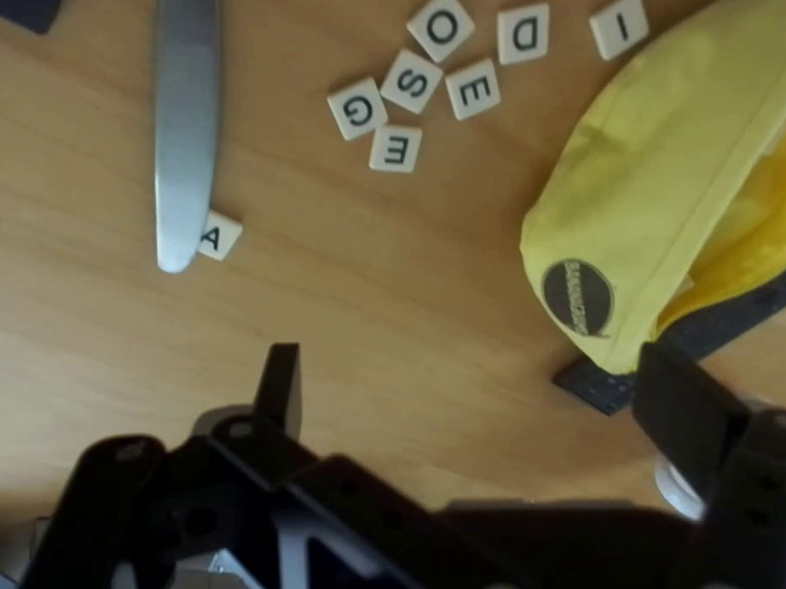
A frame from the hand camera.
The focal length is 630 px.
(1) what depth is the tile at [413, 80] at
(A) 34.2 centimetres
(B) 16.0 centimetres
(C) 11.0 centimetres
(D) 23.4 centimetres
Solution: D
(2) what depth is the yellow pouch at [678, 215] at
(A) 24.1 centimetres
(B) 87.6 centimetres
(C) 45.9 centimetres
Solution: A
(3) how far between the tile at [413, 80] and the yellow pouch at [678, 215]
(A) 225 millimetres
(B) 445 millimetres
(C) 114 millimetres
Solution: C
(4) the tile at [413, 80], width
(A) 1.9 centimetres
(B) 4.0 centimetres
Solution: A
